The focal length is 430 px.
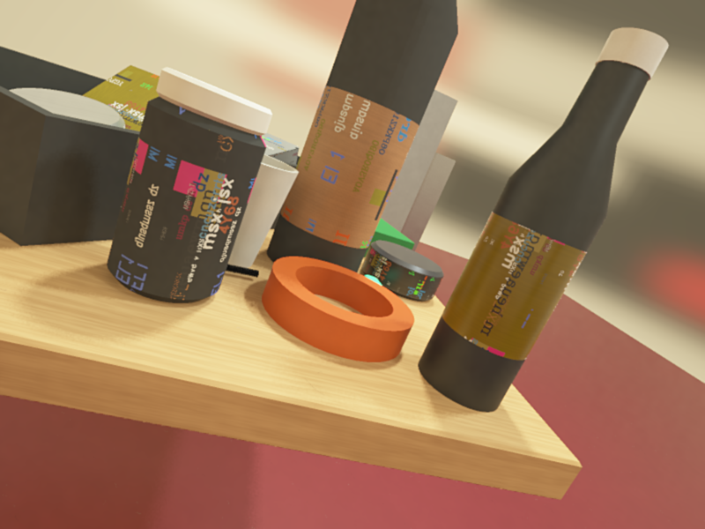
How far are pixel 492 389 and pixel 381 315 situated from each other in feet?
0.327

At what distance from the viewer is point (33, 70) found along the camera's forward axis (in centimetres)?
46.8

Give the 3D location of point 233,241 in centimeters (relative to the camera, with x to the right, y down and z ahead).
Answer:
(-7.2, -1.4, 25.8)

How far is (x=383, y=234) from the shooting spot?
52.5 cm

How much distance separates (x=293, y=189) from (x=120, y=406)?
0.226 m

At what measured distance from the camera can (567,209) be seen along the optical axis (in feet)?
0.770

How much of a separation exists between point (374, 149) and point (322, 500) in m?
0.965

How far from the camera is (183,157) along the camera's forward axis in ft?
0.708

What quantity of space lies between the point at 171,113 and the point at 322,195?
156 millimetres

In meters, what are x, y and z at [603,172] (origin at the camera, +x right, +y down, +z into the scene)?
(0.138, -0.051, 0.237)

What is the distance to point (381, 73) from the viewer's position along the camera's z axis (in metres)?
0.326

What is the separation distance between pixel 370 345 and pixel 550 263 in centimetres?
11.6

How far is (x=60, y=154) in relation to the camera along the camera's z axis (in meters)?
0.238

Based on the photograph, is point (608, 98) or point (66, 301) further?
point (608, 98)

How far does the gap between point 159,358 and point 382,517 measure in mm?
1054

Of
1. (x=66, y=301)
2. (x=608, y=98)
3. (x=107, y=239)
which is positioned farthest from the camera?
(x=107, y=239)

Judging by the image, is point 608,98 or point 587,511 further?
point 587,511

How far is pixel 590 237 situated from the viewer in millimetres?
245

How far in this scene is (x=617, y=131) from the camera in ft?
0.783

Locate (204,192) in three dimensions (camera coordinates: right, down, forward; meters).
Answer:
(-0.077, -0.038, 0.225)

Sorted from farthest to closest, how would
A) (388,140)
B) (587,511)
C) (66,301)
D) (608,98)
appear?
(587,511), (388,140), (608,98), (66,301)

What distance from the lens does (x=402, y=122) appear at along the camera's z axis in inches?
13.53
